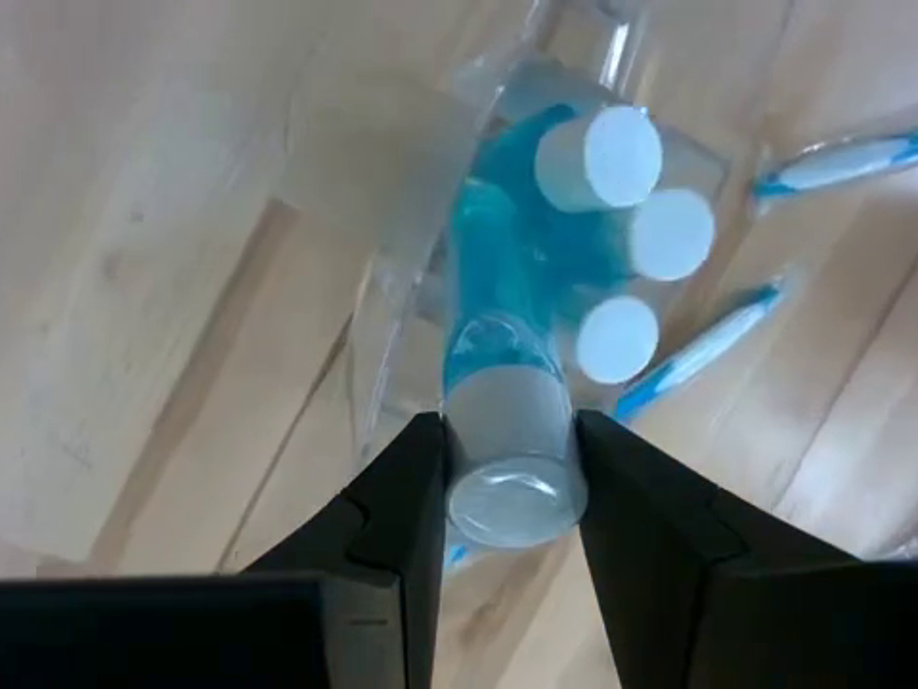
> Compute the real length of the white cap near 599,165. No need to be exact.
3 centimetres.
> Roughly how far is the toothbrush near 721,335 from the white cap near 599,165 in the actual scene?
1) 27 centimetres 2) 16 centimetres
2
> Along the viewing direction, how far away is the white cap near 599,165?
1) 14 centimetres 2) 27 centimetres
1
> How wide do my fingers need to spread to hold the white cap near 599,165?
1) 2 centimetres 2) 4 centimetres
1
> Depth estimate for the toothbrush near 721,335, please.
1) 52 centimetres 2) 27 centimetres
2
